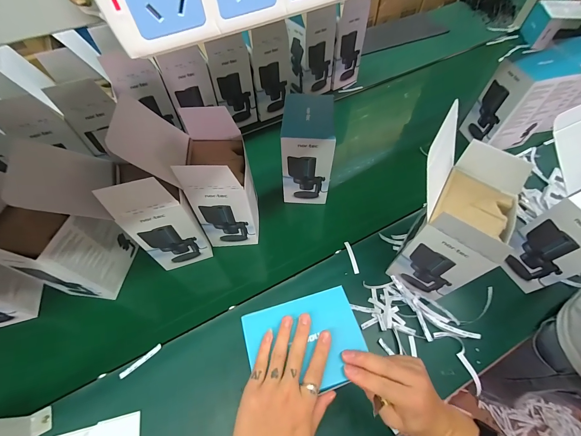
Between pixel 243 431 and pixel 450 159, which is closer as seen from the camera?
pixel 243 431

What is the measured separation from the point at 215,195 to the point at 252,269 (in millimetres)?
393

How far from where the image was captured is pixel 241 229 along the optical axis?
62.7 cm

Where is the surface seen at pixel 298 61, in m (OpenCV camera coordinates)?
(0.025, -0.497, 0.874)

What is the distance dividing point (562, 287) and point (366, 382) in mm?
613

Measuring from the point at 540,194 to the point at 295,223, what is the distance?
2.169 ft

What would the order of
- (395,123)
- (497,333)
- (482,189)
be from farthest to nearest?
(395,123)
(497,333)
(482,189)

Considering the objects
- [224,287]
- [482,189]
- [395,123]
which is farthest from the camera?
[395,123]

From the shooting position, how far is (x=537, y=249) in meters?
0.55

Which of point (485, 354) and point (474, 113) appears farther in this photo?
point (474, 113)

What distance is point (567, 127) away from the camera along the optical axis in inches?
17.30

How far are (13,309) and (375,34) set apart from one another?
1.67 m

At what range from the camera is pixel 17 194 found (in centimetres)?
41.0

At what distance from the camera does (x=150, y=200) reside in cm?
46.6

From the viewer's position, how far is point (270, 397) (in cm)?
29.8

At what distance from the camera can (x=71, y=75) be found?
2.264ft

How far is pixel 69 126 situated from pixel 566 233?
1.02 m

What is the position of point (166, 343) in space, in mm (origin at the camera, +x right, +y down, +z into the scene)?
(-256, 260, 569)

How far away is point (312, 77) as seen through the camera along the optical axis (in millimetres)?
912

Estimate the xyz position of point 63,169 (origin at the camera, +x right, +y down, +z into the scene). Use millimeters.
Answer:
(-393, -84, 476)

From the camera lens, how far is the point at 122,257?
638 mm

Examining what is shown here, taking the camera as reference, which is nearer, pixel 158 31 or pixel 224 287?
pixel 158 31

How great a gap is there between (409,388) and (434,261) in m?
0.25
